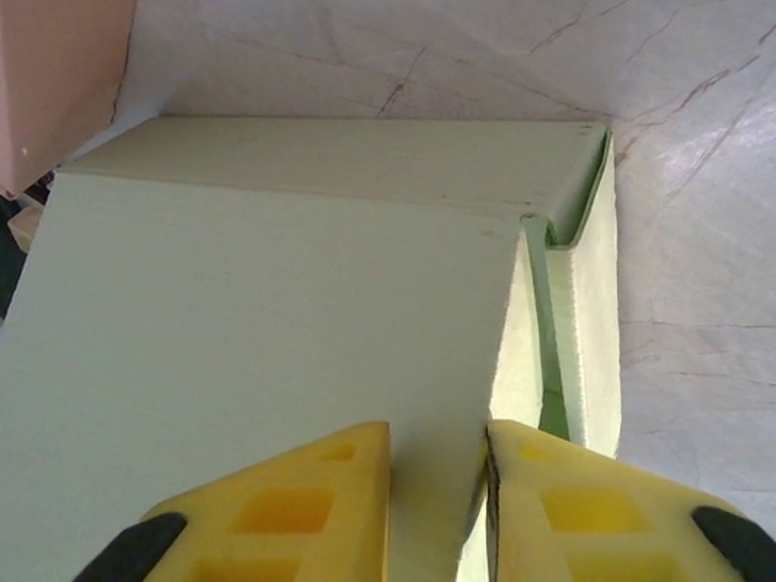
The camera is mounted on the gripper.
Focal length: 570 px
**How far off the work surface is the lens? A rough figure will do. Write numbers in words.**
one hundred three millimetres

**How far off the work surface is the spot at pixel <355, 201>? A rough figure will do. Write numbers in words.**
thirty-seven millimetres

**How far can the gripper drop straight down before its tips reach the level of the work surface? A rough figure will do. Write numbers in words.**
seventy-two millimetres

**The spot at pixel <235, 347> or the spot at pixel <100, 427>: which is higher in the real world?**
the spot at pixel <100, 427>

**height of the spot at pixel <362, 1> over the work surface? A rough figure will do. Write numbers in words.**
zero millimetres

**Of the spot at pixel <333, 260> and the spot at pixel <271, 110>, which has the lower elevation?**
the spot at pixel <271, 110>

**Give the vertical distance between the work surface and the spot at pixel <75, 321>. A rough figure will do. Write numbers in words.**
seventy millimetres

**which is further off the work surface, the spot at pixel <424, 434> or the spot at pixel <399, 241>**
the spot at pixel <424, 434>

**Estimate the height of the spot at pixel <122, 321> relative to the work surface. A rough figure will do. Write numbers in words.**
sixty-seven millimetres

